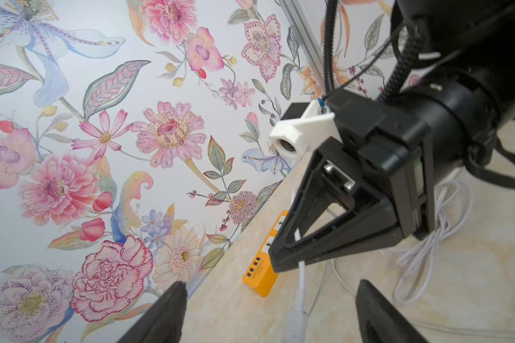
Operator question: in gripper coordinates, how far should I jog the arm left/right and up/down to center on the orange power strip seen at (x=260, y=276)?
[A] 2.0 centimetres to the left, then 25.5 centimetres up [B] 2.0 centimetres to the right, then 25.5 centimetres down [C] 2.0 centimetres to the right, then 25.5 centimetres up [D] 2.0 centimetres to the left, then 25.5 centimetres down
[D] 2.0 centimetres to the left, then 25.5 centimetres down
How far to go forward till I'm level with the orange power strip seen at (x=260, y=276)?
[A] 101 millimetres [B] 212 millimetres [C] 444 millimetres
[B] 212 millimetres
